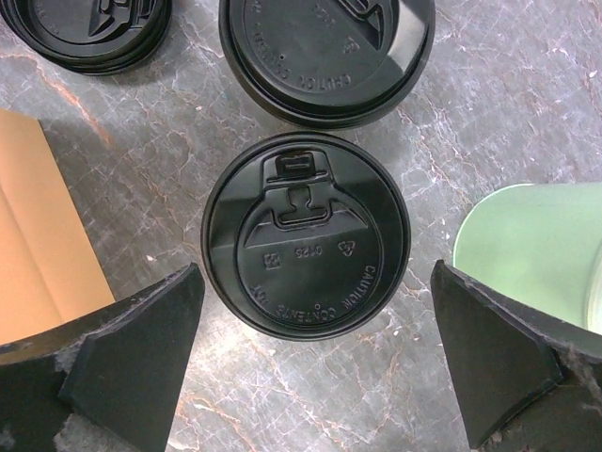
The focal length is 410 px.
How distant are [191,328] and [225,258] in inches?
1.35

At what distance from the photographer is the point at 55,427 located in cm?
6.9

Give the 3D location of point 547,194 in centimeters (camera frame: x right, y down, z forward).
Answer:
(14.1, -1.8, 22.3)

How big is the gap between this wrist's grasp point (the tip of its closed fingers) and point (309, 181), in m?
0.038

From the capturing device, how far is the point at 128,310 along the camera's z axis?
0.333 ft

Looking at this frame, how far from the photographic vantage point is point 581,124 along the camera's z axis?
0.280m

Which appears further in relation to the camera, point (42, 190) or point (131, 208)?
point (131, 208)

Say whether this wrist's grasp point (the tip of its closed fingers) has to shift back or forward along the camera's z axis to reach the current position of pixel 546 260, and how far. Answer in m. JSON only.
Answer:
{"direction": "forward", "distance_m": 0.031}

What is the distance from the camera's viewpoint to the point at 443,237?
28.5 centimetres

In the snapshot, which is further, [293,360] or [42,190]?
[293,360]

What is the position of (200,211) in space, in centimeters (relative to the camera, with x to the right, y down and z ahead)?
(-6.8, -1.0, 28.1)

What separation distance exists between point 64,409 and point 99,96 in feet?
0.828

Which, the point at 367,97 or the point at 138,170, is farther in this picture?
the point at 138,170

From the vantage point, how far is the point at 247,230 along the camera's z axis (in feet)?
0.541

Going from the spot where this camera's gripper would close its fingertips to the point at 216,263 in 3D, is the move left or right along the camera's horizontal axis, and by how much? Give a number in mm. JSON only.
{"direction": "left", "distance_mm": 40}

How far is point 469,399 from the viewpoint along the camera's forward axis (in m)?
0.110

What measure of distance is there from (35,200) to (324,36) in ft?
0.635

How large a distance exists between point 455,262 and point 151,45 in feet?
0.800

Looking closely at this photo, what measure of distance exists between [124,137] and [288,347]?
18.2 cm

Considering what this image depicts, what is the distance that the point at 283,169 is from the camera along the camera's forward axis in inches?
6.43

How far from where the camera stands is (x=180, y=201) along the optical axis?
0.281 metres

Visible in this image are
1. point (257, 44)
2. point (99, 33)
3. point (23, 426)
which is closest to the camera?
point (23, 426)

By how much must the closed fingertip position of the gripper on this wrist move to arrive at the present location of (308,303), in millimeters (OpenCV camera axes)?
(-2, 15, 19)

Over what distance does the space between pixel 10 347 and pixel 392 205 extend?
0.425ft

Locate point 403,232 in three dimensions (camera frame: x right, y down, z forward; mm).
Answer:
(42, 3, 165)

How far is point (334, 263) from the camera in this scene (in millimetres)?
167

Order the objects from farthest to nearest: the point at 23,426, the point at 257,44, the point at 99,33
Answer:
1. the point at 99,33
2. the point at 257,44
3. the point at 23,426
